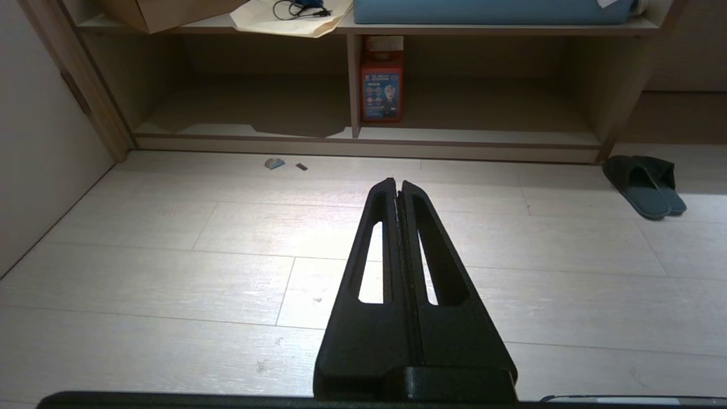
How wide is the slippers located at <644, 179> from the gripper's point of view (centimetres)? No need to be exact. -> 17 centimetres.
